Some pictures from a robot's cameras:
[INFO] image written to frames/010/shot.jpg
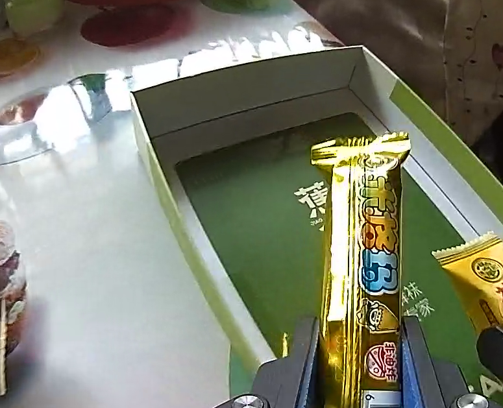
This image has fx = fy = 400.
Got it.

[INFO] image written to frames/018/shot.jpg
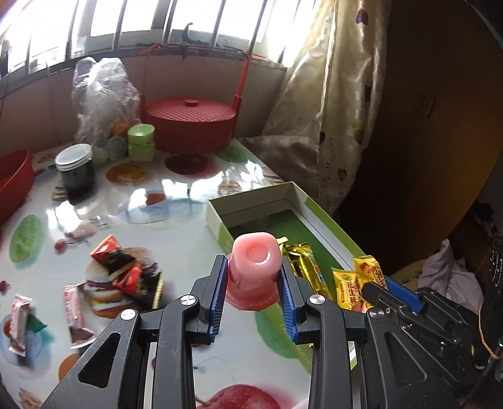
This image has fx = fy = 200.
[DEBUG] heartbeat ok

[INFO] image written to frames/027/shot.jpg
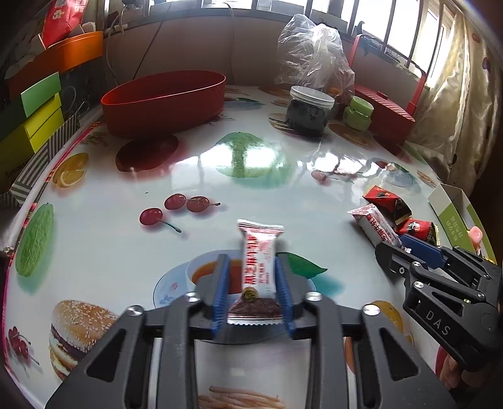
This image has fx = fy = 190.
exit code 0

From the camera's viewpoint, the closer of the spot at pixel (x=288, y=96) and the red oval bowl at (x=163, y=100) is the red oval bowl at (x=163, y=100).
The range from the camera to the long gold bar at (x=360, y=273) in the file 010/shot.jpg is 10.5 cm.
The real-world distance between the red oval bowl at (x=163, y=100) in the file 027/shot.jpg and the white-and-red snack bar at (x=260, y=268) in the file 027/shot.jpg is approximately 21.4 cm.
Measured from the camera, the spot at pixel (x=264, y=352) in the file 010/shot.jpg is 15.4 cm away.
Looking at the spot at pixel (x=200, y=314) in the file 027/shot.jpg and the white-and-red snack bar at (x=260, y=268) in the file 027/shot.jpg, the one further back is the white-and-red snack bar at (x=260, y=268) in the file 027/shot.jpg.
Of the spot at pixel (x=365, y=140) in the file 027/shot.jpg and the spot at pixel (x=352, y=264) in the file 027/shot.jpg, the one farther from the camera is the spot at pixel (x=365, y=140) in the file 027/shot.jpg.
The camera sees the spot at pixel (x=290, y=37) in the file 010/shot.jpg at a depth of 30.9 cm.
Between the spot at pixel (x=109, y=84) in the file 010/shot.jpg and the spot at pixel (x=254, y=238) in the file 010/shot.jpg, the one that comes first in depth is the spot at pixel (x=254, y=238) in the file 010/shot.jpg.
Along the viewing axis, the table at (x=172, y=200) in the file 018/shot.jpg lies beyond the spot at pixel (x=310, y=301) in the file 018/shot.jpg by 20.5 cm.
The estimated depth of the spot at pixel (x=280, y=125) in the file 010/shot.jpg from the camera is 23.4 cm.
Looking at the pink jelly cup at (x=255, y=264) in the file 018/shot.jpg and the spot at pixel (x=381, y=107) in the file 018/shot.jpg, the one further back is the spot at pixel (x=381, y=107) in the file 018/shot.jpg.
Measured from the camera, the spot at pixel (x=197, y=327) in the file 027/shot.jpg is 6.4 cm away.
